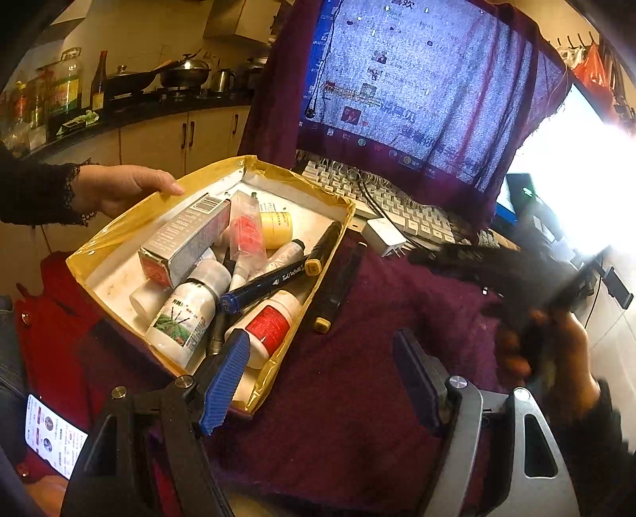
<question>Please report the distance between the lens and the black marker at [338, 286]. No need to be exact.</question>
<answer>Roughly 0.23 m from the viewpoint.</answer>
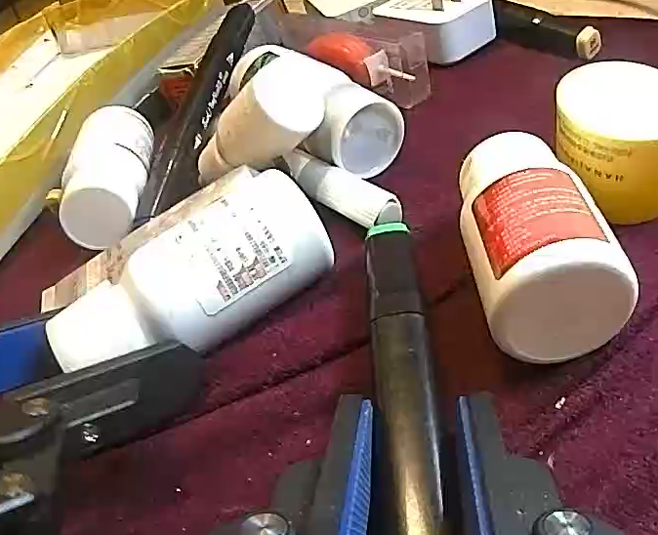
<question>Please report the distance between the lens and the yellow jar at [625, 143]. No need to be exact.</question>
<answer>Roughly 0.13 m from the viewpoint.</answer>
